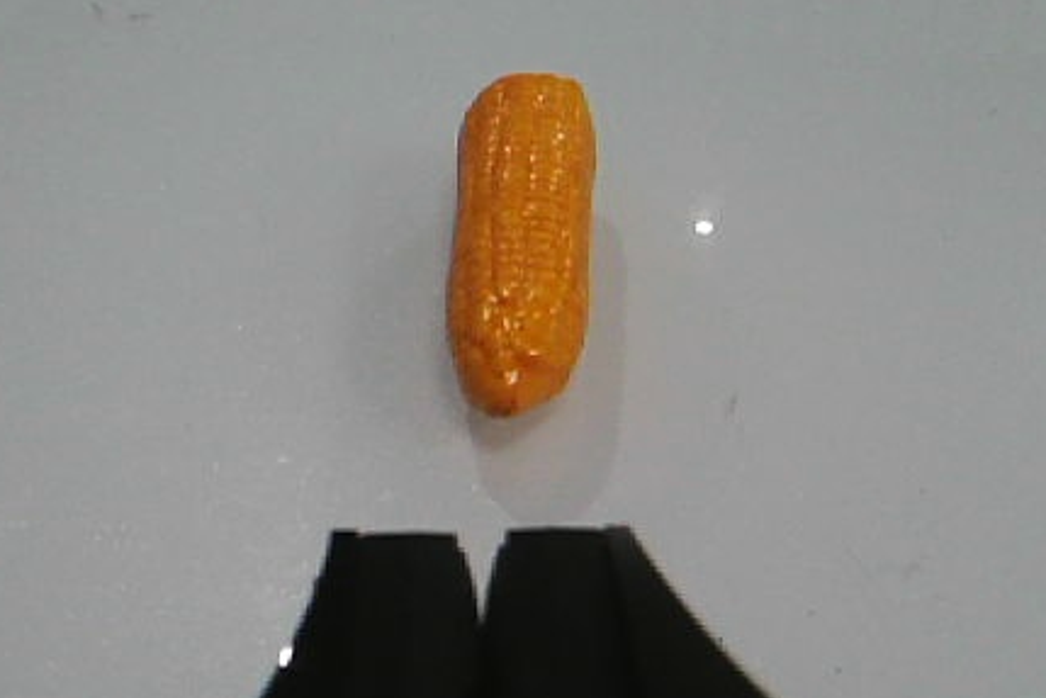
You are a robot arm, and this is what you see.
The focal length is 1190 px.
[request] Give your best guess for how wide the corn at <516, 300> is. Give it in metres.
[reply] 0.036
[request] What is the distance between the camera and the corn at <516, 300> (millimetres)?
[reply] 310
